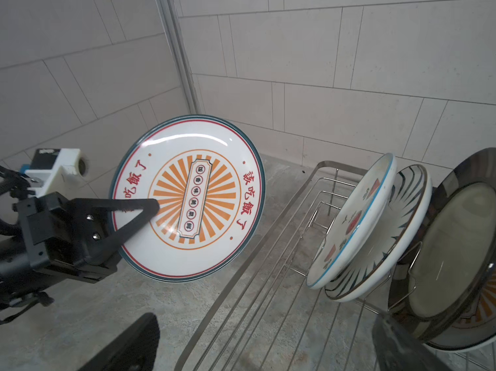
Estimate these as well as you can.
Would you say the petal plate located at <403, 227> is less than 30 cm from the gripper's fingertips? Answer yes or no.
Yes

